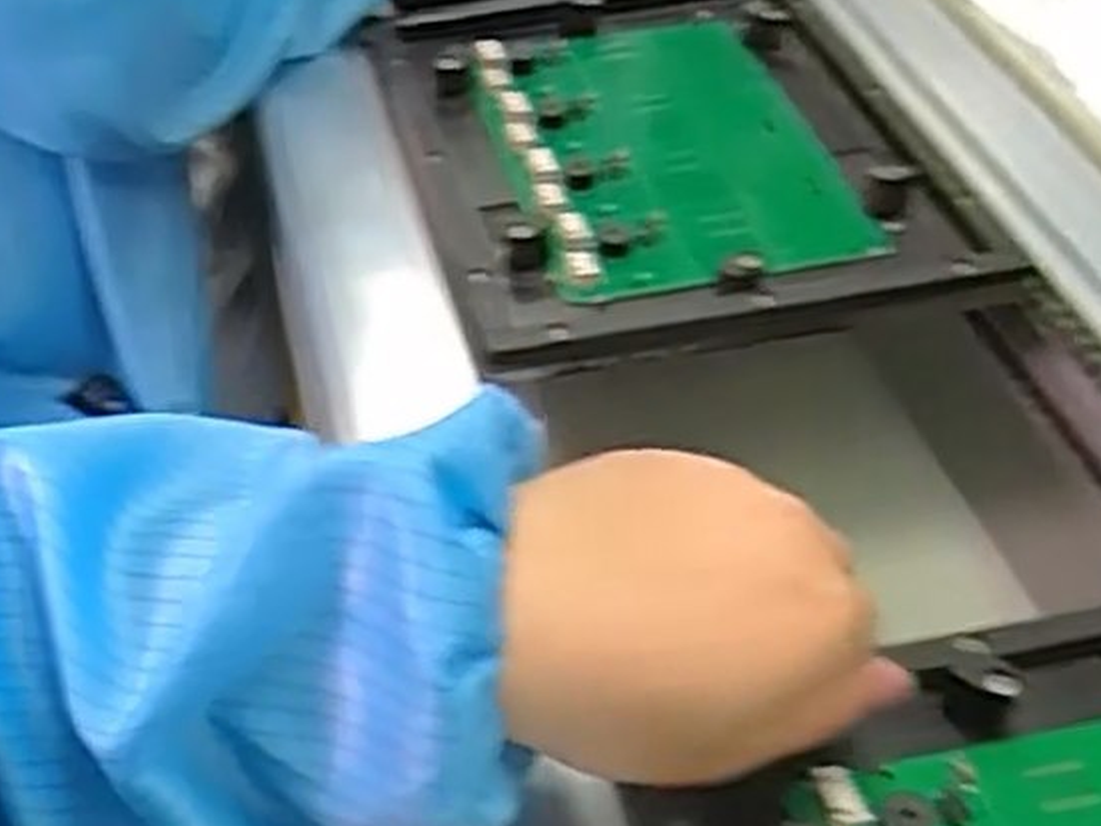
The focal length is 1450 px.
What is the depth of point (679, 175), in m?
0.565
